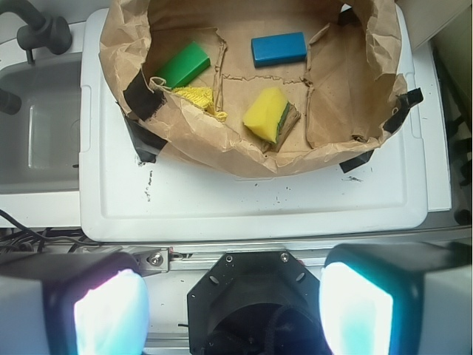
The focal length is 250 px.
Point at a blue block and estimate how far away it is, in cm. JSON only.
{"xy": [278, 49], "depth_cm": 27.6}
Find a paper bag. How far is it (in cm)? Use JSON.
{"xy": [184, 141], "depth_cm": 17.8}
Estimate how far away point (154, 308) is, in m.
0.298
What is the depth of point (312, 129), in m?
0.276
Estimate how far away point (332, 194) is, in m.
0.280
